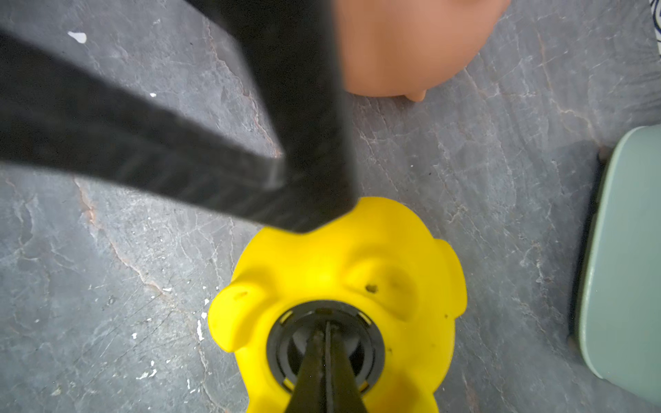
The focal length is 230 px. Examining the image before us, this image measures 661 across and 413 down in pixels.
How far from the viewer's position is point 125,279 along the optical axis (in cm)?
15.8

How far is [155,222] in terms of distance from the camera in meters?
0.162

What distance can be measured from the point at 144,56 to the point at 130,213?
10.4 centimetres

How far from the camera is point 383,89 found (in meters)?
0.146

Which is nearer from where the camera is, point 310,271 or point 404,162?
point 310,271

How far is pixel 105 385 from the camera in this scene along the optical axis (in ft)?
0.505

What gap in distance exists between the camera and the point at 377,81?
0.456ft

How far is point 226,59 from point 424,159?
6.95 inches

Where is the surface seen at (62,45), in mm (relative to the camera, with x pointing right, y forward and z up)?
(-174, 154, 100)

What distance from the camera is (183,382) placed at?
16.3cm

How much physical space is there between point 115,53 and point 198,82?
0.181ft

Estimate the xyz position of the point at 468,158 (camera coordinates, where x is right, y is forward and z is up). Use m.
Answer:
(0.133, 0.213, 0.041)

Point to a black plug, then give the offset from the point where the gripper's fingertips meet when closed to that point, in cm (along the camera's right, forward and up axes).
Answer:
(278,343), offset (-1.8, -0.7, 0.2)

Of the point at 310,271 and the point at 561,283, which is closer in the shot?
the point at 310,271

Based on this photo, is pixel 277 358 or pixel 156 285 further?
pixel 156 285

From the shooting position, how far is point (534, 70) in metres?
0.230

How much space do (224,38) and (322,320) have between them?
0.195 metres

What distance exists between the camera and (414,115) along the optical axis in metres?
0.203
